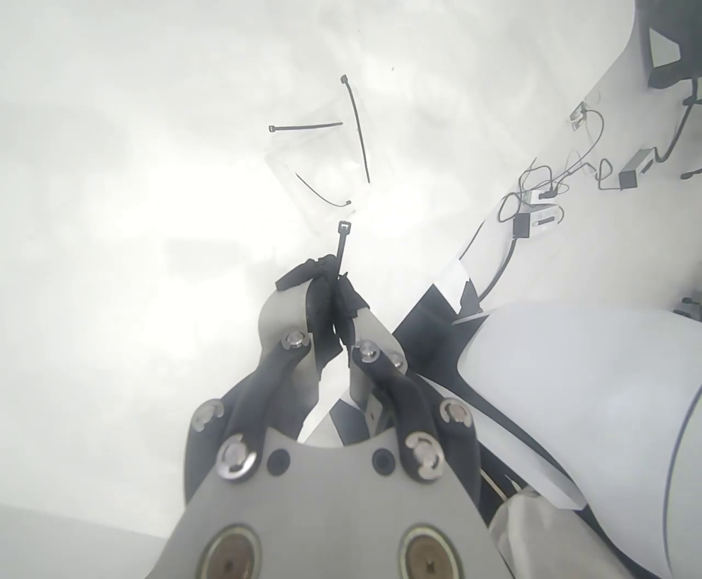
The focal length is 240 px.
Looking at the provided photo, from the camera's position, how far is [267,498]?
5.4cm

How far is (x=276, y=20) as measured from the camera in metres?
0.22

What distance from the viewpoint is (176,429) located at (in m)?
0.26

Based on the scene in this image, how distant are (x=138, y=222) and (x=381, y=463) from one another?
261 millimetres

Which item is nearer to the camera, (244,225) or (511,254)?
(244,225)

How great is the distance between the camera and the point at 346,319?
0.11 metres

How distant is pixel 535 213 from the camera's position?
129.0 cm

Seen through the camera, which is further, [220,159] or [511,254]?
[511,254]

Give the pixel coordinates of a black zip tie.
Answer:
(340, 244)

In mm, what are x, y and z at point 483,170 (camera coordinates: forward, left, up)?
(342, -204, 164)

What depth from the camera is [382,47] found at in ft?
0.85

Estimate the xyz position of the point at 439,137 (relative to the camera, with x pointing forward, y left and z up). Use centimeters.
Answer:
(30.6, -12.7, 18.8)

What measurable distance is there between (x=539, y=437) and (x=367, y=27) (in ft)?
1.47

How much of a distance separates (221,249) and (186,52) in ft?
0.53

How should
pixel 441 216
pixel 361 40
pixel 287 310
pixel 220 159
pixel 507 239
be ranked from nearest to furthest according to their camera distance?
pixel 287 310 < pixel 220 159 < pixel 361 40 < pixel 441 216 < pixel 507 239

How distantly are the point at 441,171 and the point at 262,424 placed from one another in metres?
0.35

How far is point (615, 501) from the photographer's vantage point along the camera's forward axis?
200 mm

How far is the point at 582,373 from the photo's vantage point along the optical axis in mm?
245
